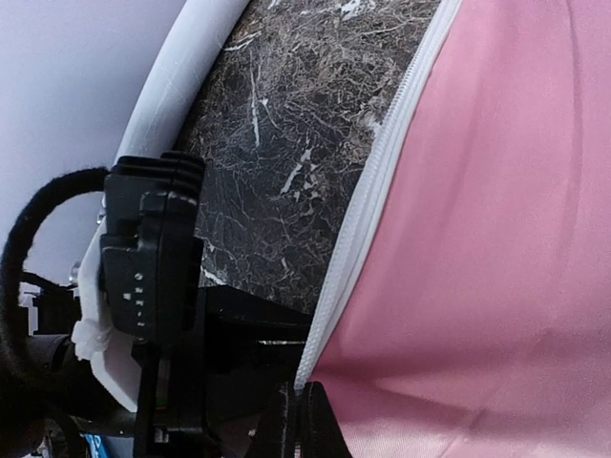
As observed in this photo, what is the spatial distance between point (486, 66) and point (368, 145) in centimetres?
8.6

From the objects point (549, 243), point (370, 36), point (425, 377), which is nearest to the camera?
point (549, 243)

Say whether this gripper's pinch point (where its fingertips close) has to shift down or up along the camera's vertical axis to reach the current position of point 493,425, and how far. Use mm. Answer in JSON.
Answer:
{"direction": "down", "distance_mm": 37}

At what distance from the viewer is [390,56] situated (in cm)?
18.9

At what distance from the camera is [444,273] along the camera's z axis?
13.8 centimetres

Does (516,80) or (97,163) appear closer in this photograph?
(516,80)

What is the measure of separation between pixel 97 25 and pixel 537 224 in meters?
0.654

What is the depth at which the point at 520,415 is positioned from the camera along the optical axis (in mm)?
104

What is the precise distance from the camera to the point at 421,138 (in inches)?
5.99

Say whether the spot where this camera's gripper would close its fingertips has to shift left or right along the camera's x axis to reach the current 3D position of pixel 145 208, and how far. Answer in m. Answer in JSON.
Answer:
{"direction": "left", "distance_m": 0.043}

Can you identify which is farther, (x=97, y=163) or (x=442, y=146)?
(x=97, y=163)

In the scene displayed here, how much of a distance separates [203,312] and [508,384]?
0.141m

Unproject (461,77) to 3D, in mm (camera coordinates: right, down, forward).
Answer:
(86, -79, 144)

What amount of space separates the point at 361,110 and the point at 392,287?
118 mm

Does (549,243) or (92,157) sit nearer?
(549,243)

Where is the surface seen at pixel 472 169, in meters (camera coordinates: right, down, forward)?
(0.083, -0.028, 0.137)

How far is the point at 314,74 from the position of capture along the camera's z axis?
0.234m

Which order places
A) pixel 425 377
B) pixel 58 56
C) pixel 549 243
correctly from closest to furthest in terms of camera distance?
pixel 549 243 → pixel 425 377 → pixel 58 56

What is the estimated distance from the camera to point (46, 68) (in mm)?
403

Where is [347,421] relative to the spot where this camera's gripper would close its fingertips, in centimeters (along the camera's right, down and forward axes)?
(2.6, 4.7, 5.5)

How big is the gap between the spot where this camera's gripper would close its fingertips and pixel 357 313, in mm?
66

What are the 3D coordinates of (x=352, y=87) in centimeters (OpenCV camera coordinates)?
(3.8, -9.7, 20.8)

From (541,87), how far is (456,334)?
0.125 meters

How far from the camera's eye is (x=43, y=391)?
10.6cm

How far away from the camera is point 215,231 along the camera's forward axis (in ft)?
0.964

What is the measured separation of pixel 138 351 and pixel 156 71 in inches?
12.06

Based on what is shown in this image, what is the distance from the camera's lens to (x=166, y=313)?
9.7 cm
